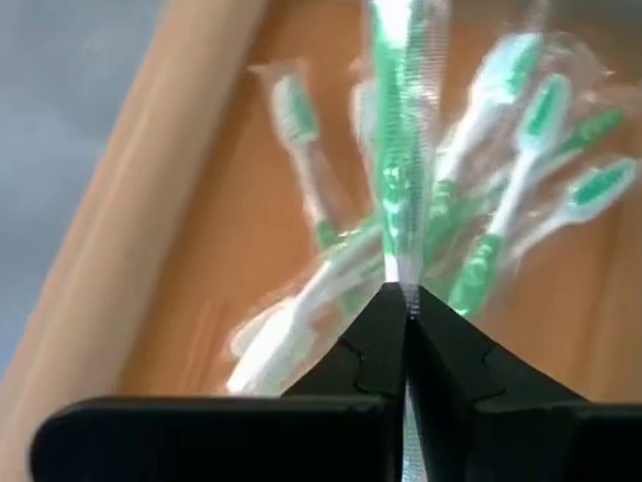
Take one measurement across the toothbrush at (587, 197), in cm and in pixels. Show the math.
True span ≈ 6.7 cm
Opposite edges: (503, 266), (634, 160)
Apparent span = sqrt((634 - 503)^2 + (266 - 160)^2) = 169 px
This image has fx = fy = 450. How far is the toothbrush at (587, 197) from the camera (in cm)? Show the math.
Depth = focal length * true span / apparent span = 450 * 6.7 / 169 = 17.8 cm
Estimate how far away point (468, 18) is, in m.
0.20
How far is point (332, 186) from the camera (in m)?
0.19
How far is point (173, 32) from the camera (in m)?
0.16
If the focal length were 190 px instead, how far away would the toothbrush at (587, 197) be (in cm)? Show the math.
Depth = focal length * true span / apparent span = 190 * 6.7 / 169 = 7.5 cm
